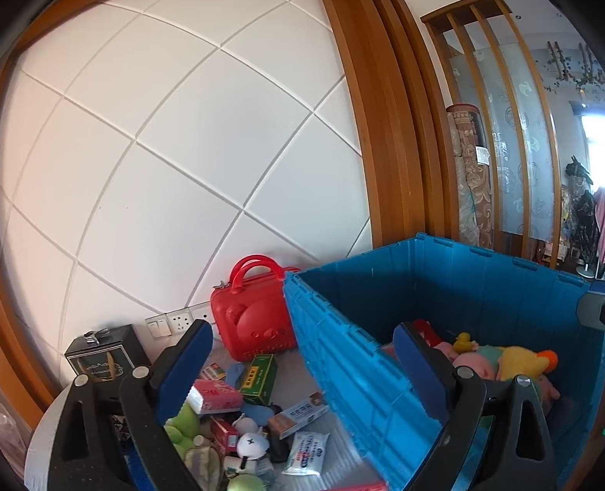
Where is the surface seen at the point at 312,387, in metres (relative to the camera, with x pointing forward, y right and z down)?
(0.513, 0.027, 0.351)

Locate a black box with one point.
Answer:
(100, 358)

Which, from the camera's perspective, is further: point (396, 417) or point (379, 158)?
point (379, 158)

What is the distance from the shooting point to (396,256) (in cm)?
58.1

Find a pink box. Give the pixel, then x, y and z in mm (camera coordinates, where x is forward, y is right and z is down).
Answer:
(216,397), at (393, -177, 310)

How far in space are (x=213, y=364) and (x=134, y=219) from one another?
1.602ft

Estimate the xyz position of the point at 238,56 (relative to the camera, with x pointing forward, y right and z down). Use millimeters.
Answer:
(572, -204, -620)

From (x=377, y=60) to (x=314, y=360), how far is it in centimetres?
89.6

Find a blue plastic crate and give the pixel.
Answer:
[475,288]

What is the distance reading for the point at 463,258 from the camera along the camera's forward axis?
451mm

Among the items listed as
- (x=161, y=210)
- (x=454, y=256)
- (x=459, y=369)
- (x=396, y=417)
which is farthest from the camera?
(x=161, y=210)

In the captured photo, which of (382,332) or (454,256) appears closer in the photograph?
(454,256)

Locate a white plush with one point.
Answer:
(253, 445)

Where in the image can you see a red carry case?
[255,315]

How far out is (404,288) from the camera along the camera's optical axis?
603 millimetres

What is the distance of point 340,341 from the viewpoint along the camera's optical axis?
277 millimetres

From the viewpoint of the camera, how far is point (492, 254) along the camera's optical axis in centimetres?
37.6

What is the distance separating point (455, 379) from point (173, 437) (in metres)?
0.449

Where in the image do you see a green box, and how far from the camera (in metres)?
(259,377), 0.510 metres

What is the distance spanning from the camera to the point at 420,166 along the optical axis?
0.736m

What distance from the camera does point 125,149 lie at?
0.508 meters

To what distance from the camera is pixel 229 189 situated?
661 mm

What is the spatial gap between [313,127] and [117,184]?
0.642 meters
